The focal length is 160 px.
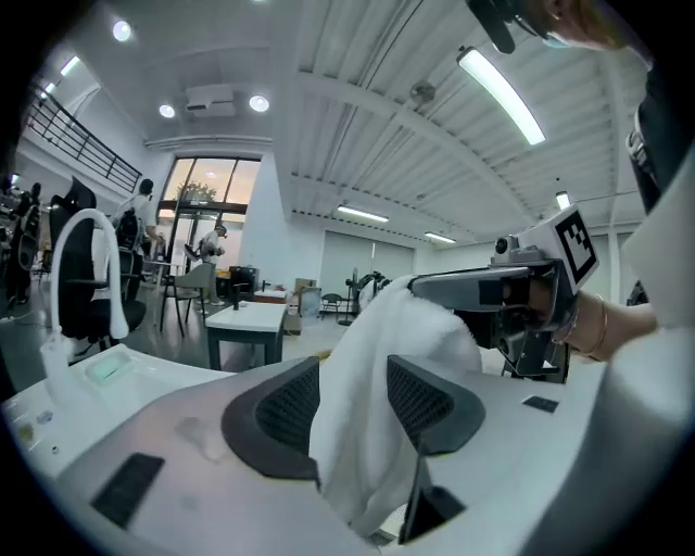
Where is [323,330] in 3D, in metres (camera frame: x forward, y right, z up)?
(3.237, -0.572, -1.074)

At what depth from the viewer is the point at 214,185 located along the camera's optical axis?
3869 millimetres

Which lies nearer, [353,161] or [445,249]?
[353,161]

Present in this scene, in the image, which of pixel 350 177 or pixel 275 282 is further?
pixel 275 282

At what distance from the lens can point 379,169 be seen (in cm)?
235.1

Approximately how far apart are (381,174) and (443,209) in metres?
1.785

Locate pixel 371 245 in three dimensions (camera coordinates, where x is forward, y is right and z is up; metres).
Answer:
(5.437, 0.697, 1.079)

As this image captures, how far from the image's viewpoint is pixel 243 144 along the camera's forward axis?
12.249ft

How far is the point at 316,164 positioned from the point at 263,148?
347.6 centimetres

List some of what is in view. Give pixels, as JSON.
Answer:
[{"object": "towel", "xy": [369, 433]}]

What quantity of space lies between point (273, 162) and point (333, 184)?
2.929 m

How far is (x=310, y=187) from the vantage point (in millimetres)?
2786

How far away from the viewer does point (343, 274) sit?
16.715ft

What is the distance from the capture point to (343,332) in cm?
325.0

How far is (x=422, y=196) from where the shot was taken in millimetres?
2920

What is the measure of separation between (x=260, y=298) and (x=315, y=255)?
112.80 inches

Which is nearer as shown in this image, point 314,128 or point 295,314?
point 314,128

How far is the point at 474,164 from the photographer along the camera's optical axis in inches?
60.71
